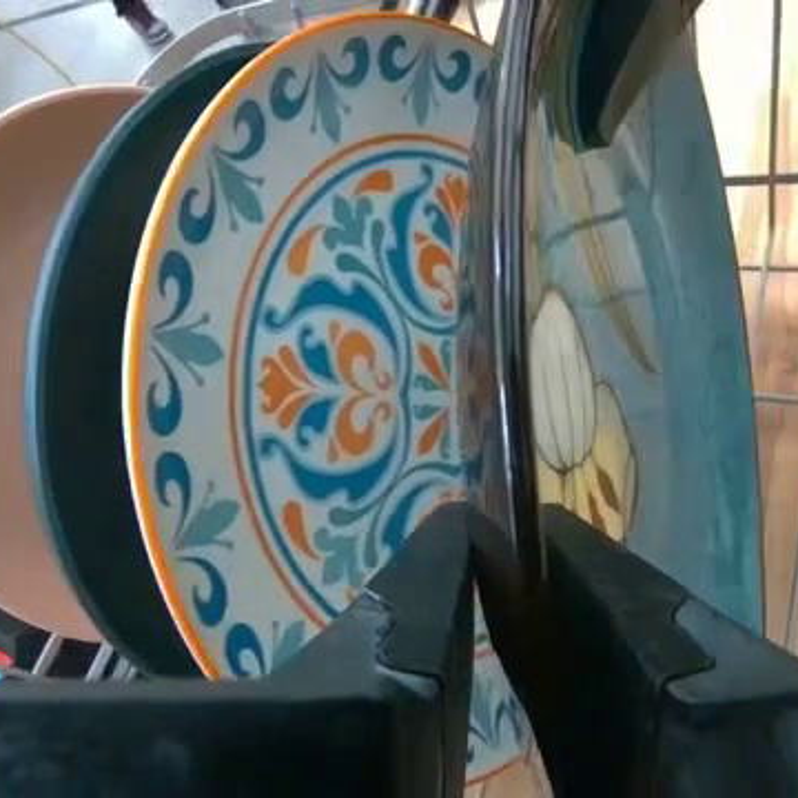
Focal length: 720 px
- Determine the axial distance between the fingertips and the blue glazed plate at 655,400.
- 7.0 centimeters
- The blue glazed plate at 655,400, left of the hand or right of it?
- right
